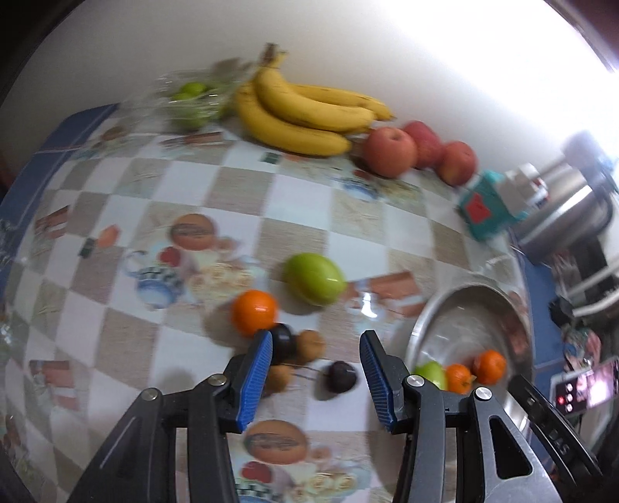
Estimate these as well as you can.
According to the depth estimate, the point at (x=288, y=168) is 0.27 meters from the camera.
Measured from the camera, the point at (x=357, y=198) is 0.27 meters away.
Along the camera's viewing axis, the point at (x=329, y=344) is 0.20 meters out.
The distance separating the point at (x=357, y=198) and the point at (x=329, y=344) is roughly 0.17 meters.
